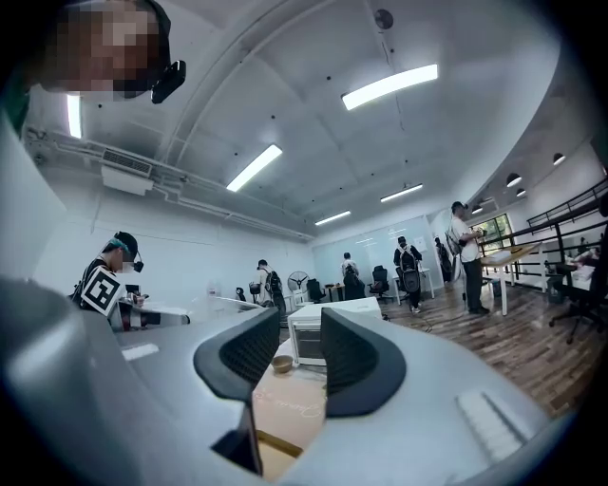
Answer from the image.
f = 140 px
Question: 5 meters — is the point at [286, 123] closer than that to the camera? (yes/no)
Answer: Yes.

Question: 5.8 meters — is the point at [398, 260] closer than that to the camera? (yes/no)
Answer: Yes.

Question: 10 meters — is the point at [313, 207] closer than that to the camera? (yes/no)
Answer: Yes.

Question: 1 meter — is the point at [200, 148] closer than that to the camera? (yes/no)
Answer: No.

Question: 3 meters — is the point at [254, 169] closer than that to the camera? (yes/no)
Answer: Yes.

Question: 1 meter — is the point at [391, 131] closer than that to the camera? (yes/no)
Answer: No.

